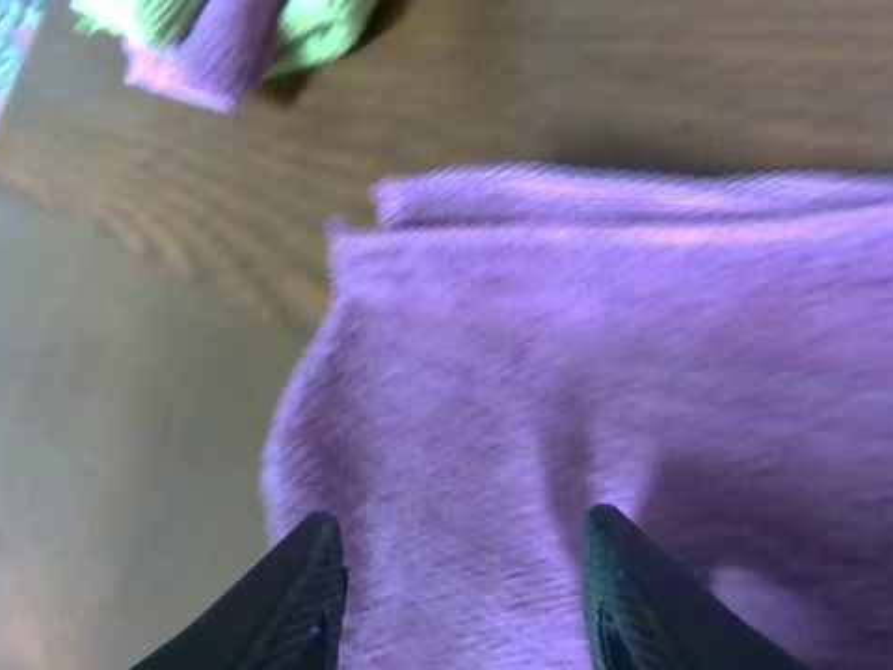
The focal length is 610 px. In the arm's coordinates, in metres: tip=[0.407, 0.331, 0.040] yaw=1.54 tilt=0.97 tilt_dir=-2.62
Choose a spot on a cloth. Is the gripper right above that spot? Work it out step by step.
Cloth: at (235, 53)
Spot straight below the gripper: (561, 554)
Gap right in the image ≈ -0.114 m
Gap up in the image ≈ 0.178 m
Image right, in the arm's axes = (cos(yaw), sin(yaw)) = (cos(1.54), sin(1.54)) = (0.031, 1.000)
Image up, in the arm's axes = (-sin(yaw), cos(yaw)) = (-1.000, 0.031)
Move = gap right × image right + gap up × image up = -0.114 × (0.031, 1.000) + 0.178 × (-1.000, 0.031) = (-0.182, -0.108) m
Target = tip + move = (0.407, 0.331) + (-0.182, -0.108) = (0.225, 0.223) m
Length of the move = √((-0.182)² + (-0.108)²) = 0.212 m
Lined up (within 0.02 m)? 0.212 ≥ 0.02, so no
